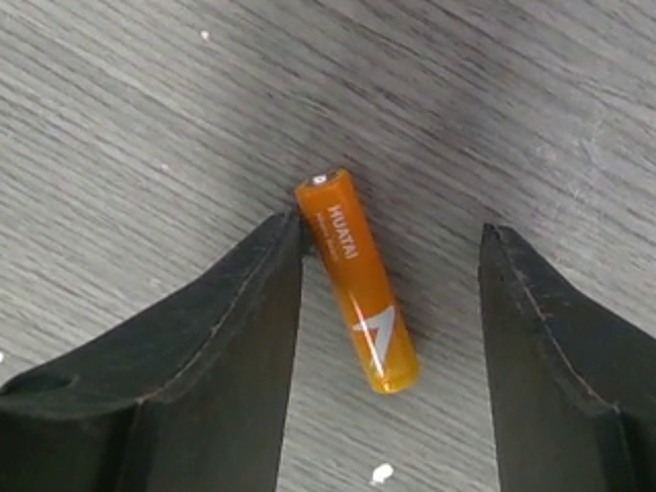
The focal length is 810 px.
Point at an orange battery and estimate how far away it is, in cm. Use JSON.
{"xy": [329, 201], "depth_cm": 14.3}
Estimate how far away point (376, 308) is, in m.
0.146
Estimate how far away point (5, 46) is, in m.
0.141
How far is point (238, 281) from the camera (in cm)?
10.8
